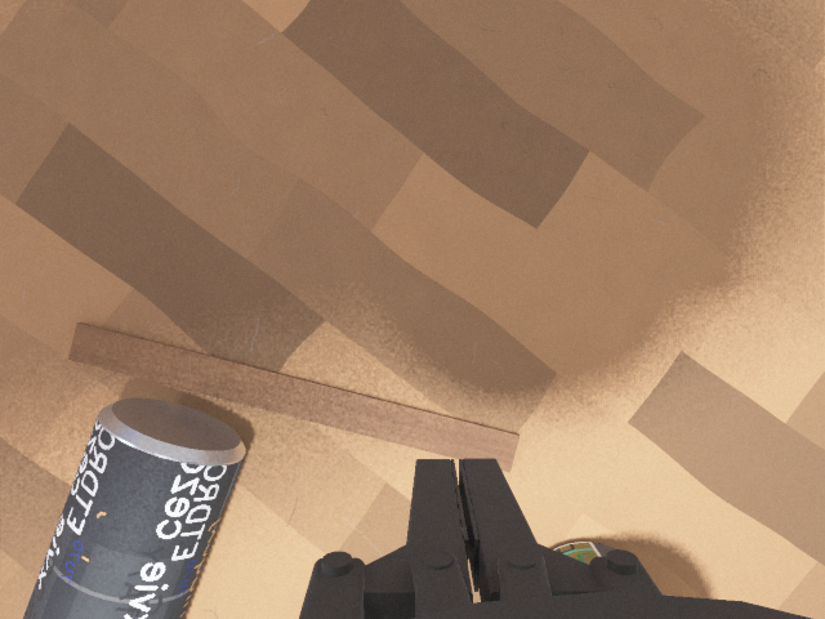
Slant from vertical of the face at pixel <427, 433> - 90°
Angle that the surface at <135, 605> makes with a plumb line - 57°
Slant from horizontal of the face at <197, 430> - 90°
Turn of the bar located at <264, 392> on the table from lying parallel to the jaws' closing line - 15°
